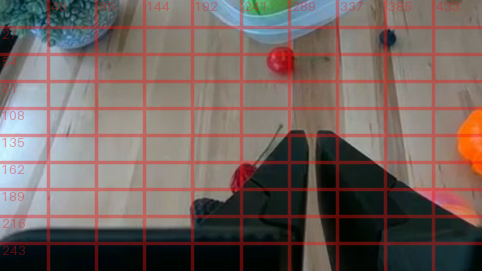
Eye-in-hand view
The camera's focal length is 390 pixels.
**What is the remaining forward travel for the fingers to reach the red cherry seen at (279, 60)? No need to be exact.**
0.23 metres

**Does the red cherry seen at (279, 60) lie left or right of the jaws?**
Left

